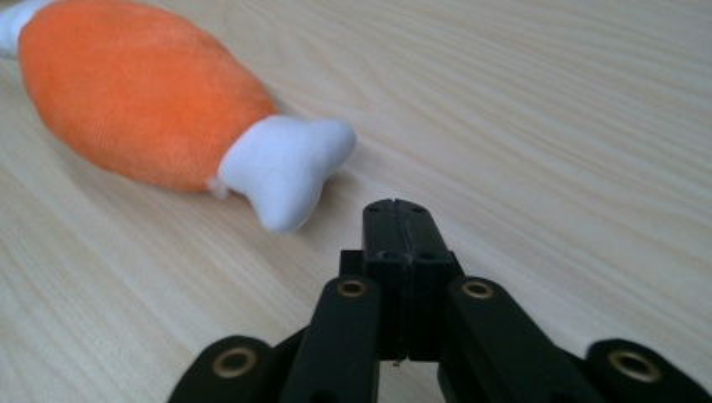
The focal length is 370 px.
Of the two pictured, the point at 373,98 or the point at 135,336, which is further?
the point at 373,98

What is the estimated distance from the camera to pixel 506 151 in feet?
0.554

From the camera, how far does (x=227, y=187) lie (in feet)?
0.456

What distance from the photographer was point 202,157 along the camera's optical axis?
0.438 feet

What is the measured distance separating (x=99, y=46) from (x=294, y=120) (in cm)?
8.0

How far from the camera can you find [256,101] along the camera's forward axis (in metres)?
0.143

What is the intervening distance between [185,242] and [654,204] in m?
0.199

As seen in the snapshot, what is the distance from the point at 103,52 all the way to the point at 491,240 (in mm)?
168

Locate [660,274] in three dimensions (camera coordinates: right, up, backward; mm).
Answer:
(118, -28, -140)

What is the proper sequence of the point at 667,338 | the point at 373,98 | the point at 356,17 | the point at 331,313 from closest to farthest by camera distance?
the point at 331,313
the point at 667,338
the point at 373,98
the point at 356,17

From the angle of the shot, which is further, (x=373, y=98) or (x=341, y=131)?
(x=373, y=98)

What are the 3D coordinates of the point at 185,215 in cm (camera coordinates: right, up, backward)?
(-7.3, -0.6, -15.7)

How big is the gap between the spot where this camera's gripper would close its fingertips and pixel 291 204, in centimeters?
3.5

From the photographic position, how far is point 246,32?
214 millimetres

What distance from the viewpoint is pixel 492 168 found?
0.541 feet

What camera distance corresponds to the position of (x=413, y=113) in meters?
0.181

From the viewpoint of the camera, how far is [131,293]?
0.142 metres

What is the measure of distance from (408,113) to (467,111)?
1.15 inches

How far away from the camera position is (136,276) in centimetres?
14.5

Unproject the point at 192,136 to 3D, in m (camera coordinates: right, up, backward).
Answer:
(-0.059, 0.023, -0.132)

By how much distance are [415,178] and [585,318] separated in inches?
3.31

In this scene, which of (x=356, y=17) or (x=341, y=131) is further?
(x=356, y=17)

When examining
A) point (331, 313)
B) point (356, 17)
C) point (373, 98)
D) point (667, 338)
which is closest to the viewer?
point (331, 313)

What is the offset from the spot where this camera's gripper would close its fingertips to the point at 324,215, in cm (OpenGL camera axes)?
(-2.2, 0.0, -4.3)

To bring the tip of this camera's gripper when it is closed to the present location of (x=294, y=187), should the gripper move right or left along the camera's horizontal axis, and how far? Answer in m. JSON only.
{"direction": "left", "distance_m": 0.030}

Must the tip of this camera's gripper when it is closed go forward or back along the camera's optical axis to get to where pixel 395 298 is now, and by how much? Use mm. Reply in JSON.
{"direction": "back", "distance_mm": 36}

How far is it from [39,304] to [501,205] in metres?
0.190
